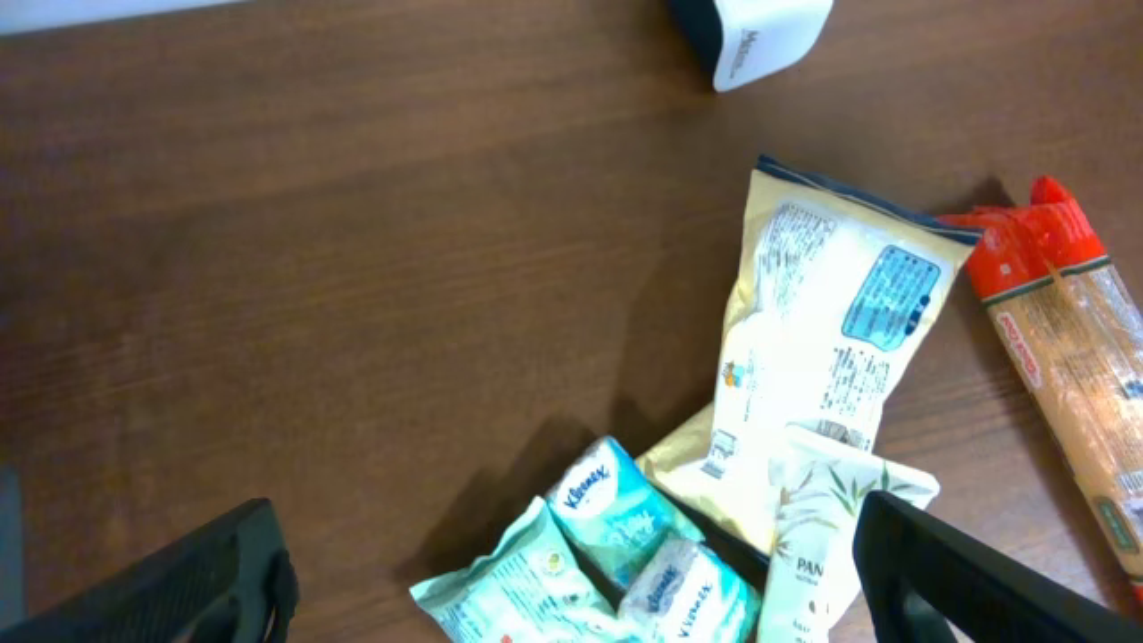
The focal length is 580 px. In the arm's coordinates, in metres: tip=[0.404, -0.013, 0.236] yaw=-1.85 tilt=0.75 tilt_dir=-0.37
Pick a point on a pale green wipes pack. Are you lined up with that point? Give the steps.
Pale green wipes pack: at (522, 597)
Where the gripper would land if it went straight down: (538, 507)
Error right in the image: about -0.007 m
Error up in the image: about -0.044 m
Image right, in the arm's axes = (cos(yaw), sin(yaw)) = (cos(-1.85), sin(-1.85)) = (-0.276, -0.961)
Image up, in the arm's axes = (-sin(yaw), cos(yaw)) = (0.961, -0.276)
Move = error right * image right + error up * image up = -0.007 * (-0.276, -0.961) + (-0.044) * (0.961, -0.276) = (-0.040, 0.019) m
Goal = tip + move = (0.404, -0.013) + (-0.040, 0.019) = (0.364, 0.006) m
Length of the move = sqrt((-0.040)^2 + 0.019^2) = 0.044 m
Lined up (within 0.02 m)? 0.044 >= 0.02, so no
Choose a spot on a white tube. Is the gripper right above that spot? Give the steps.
White tube: at (827, 474)
Where the gripper would land if it went straight down: (538, 507)
Error right in the image: about 0.151 m
Error up in the image: about 0.017 m
Image right, in the arm's axes = (cos(yaw), sin(yaw)) = (cos(-1.85), sin(-1.85)) = (-0.276, -0.961)
Image up, in the arm's axes = (-sin(yaw), cos(yaw)) = (0.961, -0.276)
Move = error right * image right + error up * image up = 0.151 * (-0.276, -0.961) + 0.017 * (0.961, -0.276) = (-0.025, -0.150) m
Goal = tip + move = (0.404, -0.013) + (-0.025, -0.150) = (0.379, -0.163) m
Length of the move = sqrt((-0.025)^2 + (-0.150)^2) = 0.152 m
Lined up (within 0.02 m)? 0.152 >= 0.02, so no
